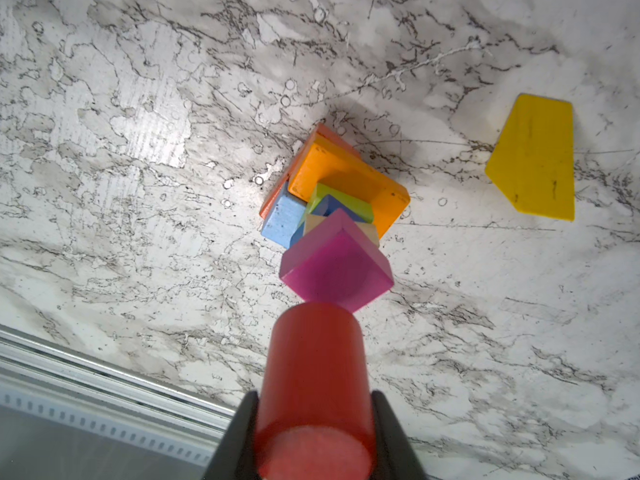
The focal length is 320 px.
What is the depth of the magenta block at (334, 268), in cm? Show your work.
True size: about 3.3 cm
Endpoints: (304, 235), (365, 304)
Size in pixels = sqrt((365 - 304)^2 + (304 - 235)^2) = 92 px
Distance = focal length * true size / size in pixels = 320 * 3.3 / 92 = 11.5 cm
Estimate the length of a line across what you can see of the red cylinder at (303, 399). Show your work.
True size: about 2.7 cm
Endpoints: (259, 399), (369, 399)
Size in pixels = 369 - 259 = 110 px
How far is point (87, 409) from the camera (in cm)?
33.8
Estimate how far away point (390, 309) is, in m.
0.246
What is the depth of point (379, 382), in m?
0.293
